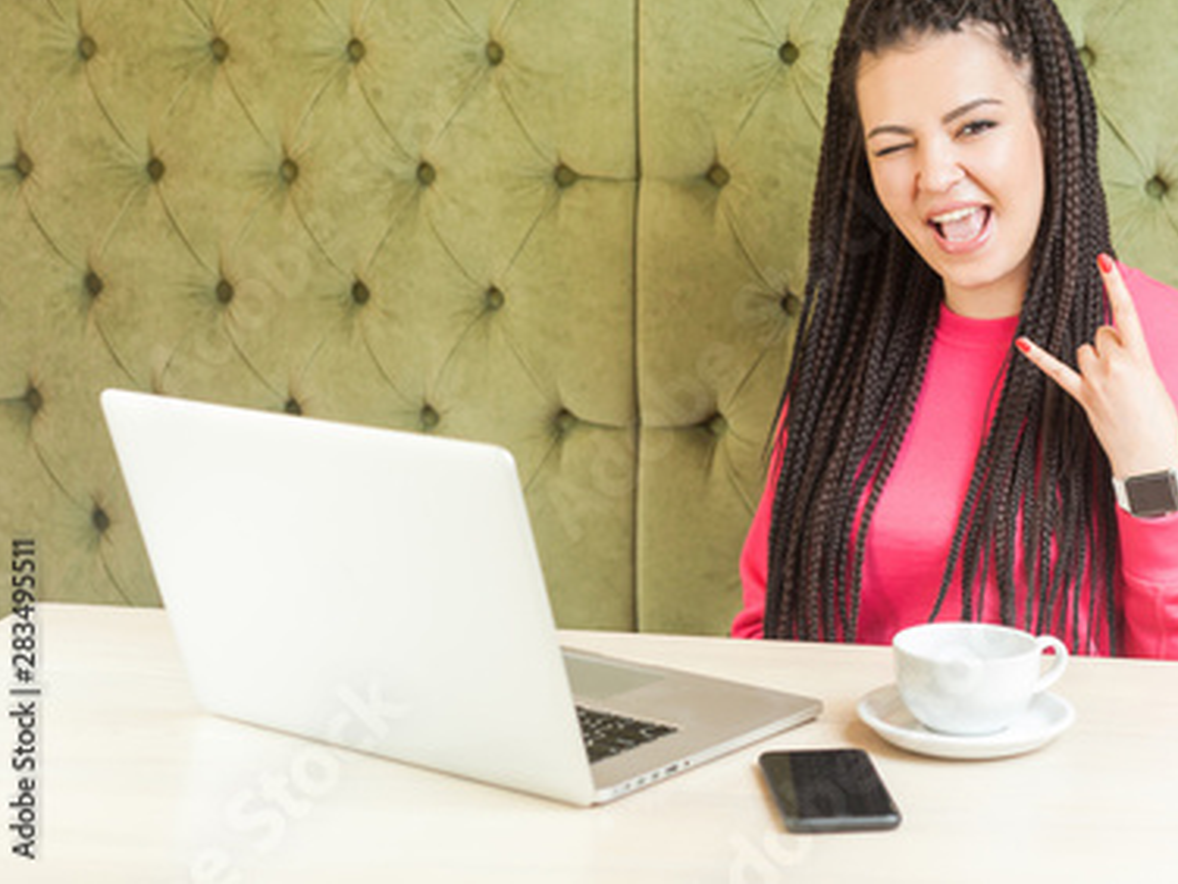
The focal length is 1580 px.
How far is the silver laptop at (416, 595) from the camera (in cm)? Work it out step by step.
Opposite edges: (140, 532), (819, 704)
Physical span ≈ 38.4 cm
Span in the image = √((819 − 140)² + (704 − 532)²) = 700 px
Distance from the camera = focal length × physical span ÷ span in the image = 1580 × 38.4 ÷ 700 = 86.7 cm
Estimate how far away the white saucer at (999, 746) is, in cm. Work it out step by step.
Opposite edges: (856, 713), (1074, 722)
Physical span ≈ 12.1 cm
Span in the image = √((1074 − 856)² + (722 − 713)²) = 218 px
Distance from the camera = focal length × physical span ÷ span in the image = 1580 × 12.1 ÷ 218 = 87.7 cm
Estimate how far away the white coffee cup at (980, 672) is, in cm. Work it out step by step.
Opposite edges: (894, 664), (1068, 664)
Physical span ≈ 9.5 cm
Span in the image = 1068 − 894 = 174 px
Distance from the camera = focal length × physical span ÷ span in the image = 1580 × 9.5 ÷ 174 = 86.3 cm
